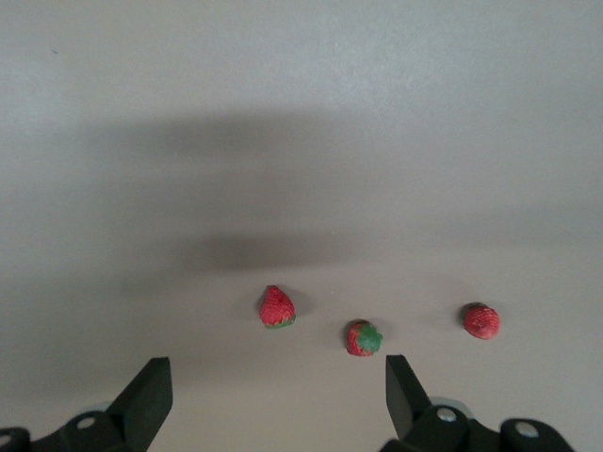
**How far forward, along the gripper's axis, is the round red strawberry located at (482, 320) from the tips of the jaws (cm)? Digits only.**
15.6

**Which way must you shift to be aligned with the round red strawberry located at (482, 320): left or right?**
right

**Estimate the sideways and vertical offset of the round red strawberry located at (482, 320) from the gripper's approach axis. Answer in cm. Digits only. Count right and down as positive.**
[17.3, 4.2]

